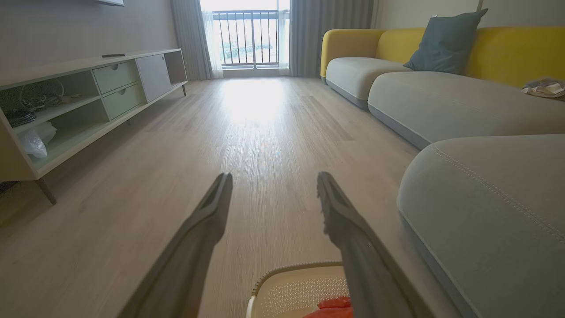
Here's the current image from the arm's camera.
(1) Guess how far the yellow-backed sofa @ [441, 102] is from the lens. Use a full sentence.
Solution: The yellow-backed sofa @ [441, 102] has a depth from the camera of 40.8 in.
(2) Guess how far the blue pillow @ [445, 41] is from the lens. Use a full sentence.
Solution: The blue pillow @ [445, 41] has a depth from the camera of 57.8 in.
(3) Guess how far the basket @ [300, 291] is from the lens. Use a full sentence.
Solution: The basket @ [300, 291] has a depth from the camera of 19.6 in.
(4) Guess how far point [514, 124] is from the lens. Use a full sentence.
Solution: Point [514, 124] has a depth from the camera of 28.7 in.
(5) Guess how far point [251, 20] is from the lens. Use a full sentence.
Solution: Point [251, 20] has a depth from the camera of 134.4 in.
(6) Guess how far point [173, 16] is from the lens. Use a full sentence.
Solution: Point [173, 16] has a depth from the camera of 120.7 in.
